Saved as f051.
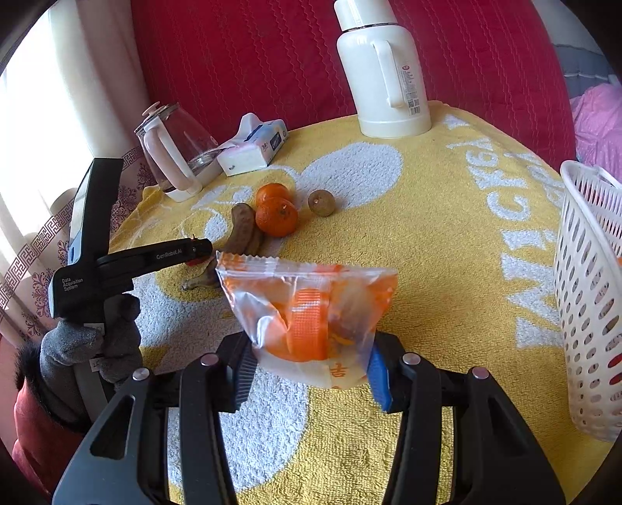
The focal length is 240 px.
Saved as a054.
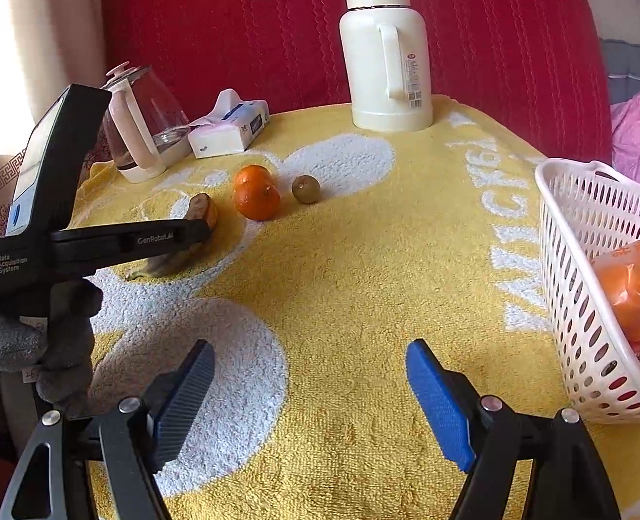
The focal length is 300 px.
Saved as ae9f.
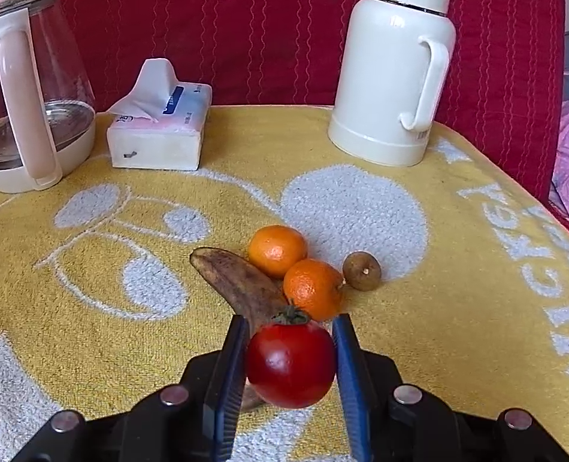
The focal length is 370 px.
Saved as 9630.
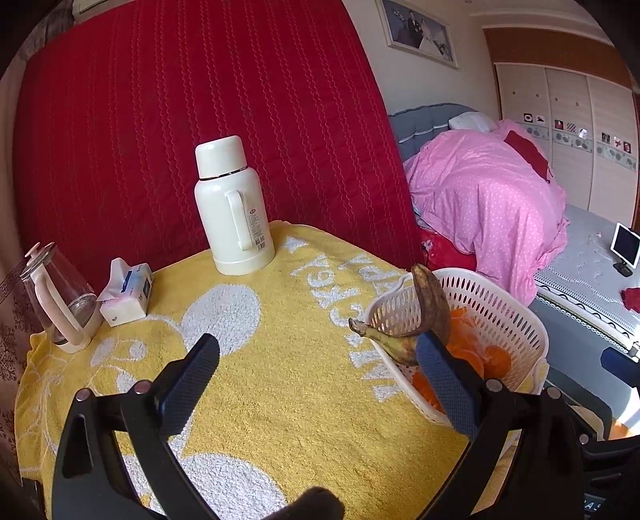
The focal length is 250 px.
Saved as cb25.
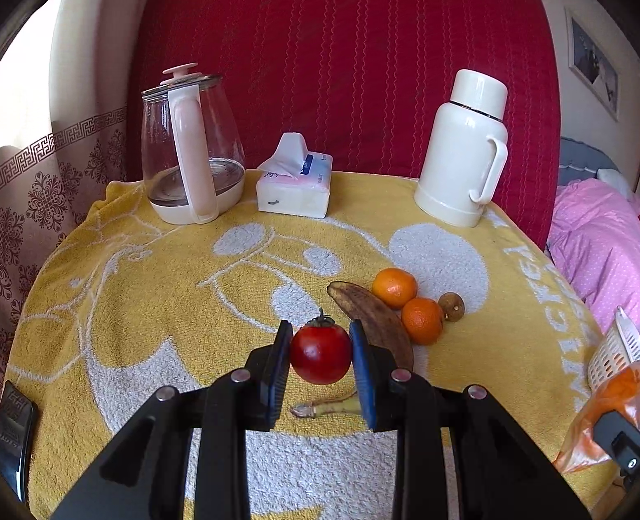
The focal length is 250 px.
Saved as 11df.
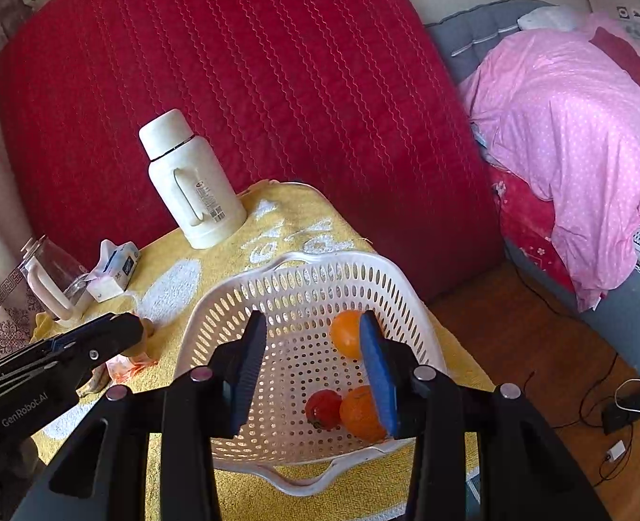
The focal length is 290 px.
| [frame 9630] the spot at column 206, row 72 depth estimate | 64.6 cm |
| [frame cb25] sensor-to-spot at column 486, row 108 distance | 24.9 cm |
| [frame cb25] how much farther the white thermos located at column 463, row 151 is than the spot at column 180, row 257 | 4.5 cm |
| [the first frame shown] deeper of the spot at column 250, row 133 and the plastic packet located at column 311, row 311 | the spot at column 250, row 133 |
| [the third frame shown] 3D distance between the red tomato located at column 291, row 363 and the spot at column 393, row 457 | 4.4 cm |
